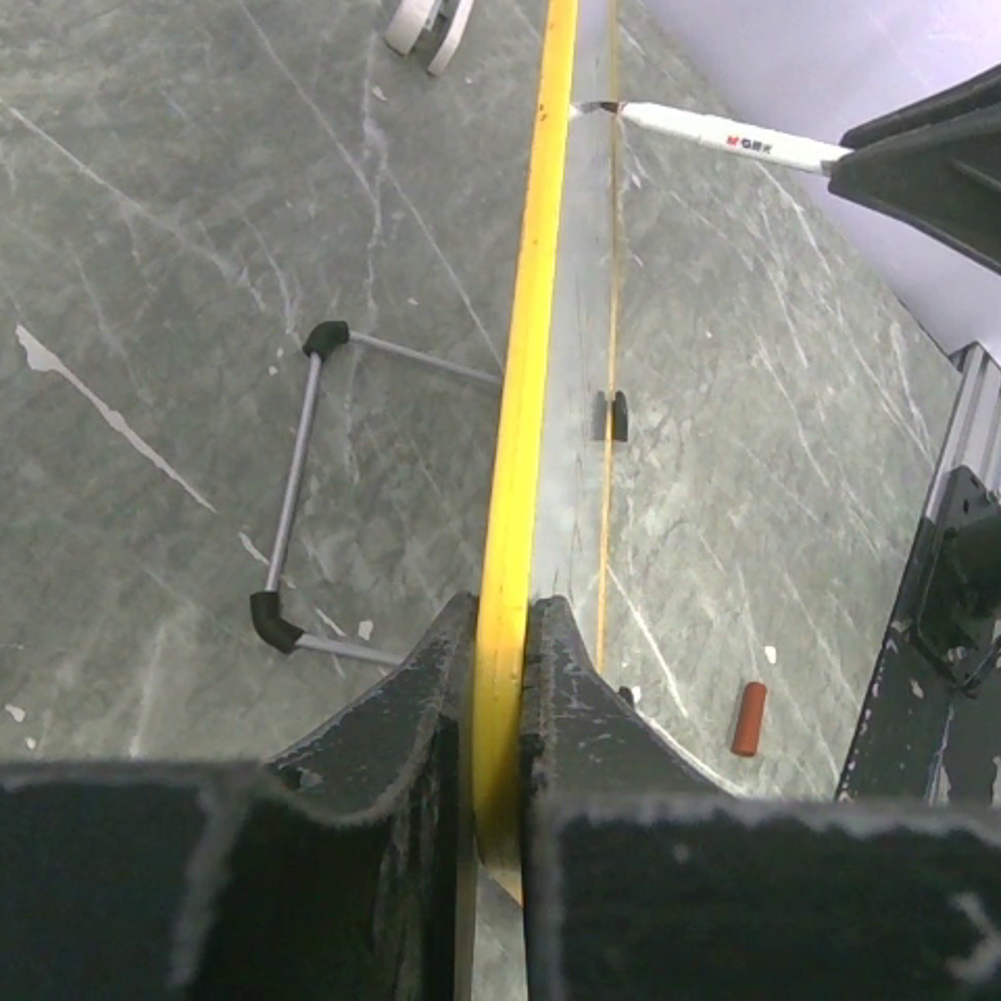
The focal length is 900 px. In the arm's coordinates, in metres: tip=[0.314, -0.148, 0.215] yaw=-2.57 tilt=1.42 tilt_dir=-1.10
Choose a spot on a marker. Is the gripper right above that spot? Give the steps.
Marker: pixel (791, 151)
Going straight down, the gripper lands at: (189, 806)
Error right in the image ≈ 0.106 m
Error up in the image ≈ 0.189 m
Image right, in the arm's axes = (cos(yaw), sin(yaw)) = (cos(-2.57), sin(-2.57)) = (-0.841, -0.541)
Image up, in the arm's axes = (-sin(yaw), cos(yaw)) = (0.541, -0.841)
Move = error right * image right + error up * image up = 0.106 * (-0.841, -0.541) + 0.189 * (0.541, -0.841) = (0.013, -0.216) m
Target = tip + move = (0.314, -0.148) + (0.013, -0.216) = (0.327, -0.364) m
Length of the move = sqrt(0.013^2 + (-0.216)^2) = 0.216 m
Lined up (within 0.02 m)? 0.216 >= 0.02, so no
